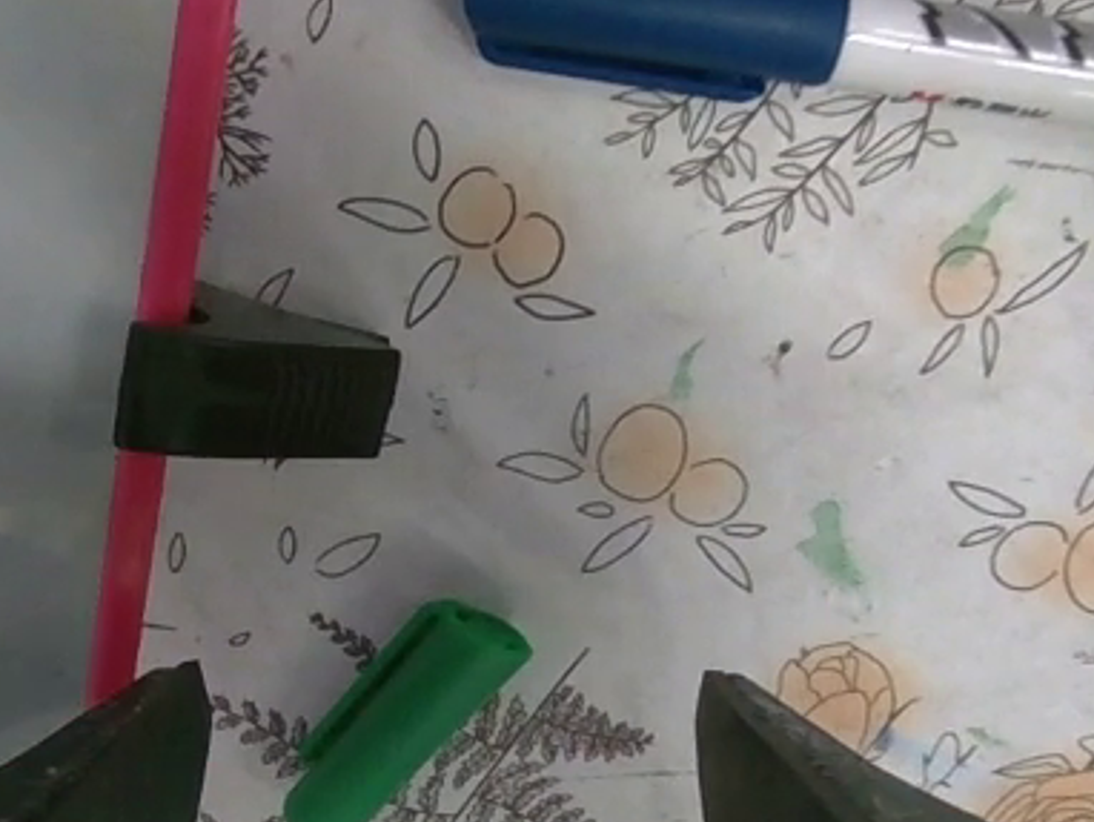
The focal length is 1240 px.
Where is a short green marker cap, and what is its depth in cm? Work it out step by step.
Pixel: (453, 654)
Endpoints: (355, 683), (431, 757)
Size in pixels = √((431 - 355)² + (757 - 683)²) = 106 px
True size ≈ 1.4 cm
Depth = focal length × true size / size in pixels = 1240 × 1.4 / 106 = 16.4 cm
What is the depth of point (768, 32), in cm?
12.9
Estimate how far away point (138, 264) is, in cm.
12.9
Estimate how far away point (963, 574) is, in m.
0.158
